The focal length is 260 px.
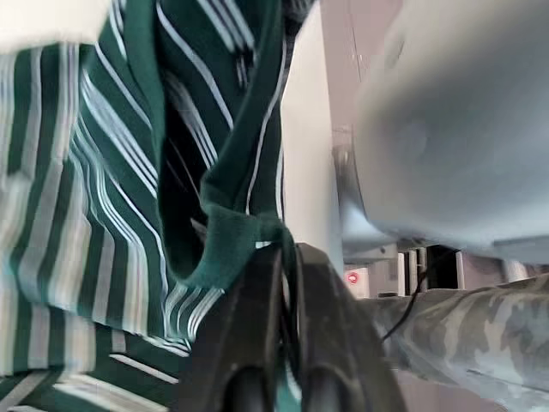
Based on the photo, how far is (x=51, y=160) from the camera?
153 millimetres

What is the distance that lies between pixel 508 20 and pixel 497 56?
0.43 inches

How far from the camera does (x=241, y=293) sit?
0.06m

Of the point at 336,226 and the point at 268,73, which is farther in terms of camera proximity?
the point at 336,226

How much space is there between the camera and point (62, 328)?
0.14 m

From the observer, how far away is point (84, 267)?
14.8cm

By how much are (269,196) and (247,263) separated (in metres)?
0.04

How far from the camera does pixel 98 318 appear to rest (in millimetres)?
145

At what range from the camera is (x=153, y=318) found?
0.485 feet

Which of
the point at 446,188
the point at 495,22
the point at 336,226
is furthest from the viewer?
the point at 336,226

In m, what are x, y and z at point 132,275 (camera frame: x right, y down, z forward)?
(-0.086, 0.030, 0.150)

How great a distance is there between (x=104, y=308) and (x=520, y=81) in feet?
0.70

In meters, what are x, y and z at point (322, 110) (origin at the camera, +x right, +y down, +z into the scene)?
(0.044, -0.119, 0.272)

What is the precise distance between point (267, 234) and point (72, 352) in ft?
0.46

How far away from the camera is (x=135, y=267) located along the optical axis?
150mm

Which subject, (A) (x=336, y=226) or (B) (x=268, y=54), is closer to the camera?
(B) (x=268, y=54)

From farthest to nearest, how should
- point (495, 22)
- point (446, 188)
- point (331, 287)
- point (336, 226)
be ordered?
point (336, 226)
point (446, 188)
point (495, 22)
point (331, 287)

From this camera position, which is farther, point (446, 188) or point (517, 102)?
point (446, 188)

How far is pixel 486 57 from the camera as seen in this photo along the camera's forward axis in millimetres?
94

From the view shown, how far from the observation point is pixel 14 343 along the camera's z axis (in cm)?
13.2

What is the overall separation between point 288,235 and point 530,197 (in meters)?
0.09

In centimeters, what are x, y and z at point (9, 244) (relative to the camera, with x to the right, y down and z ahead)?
(-14.9, 1.1, 14.1)

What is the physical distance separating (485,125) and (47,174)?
22.1 cm
